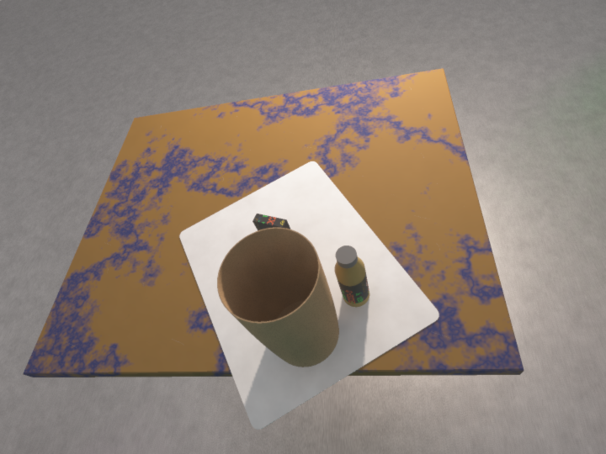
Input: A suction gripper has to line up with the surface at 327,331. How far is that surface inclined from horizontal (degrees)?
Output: 88°
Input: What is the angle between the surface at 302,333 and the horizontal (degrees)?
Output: 89°
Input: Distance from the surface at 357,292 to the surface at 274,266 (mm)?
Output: 133 mm
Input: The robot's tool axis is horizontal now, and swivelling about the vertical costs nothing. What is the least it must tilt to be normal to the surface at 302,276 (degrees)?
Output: 2°
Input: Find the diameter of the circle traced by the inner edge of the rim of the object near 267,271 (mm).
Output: 123 mm
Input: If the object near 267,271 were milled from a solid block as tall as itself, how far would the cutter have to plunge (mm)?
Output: 210 mm
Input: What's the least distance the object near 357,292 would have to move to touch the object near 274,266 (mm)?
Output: 21 mm
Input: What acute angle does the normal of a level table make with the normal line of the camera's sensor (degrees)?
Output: 37°
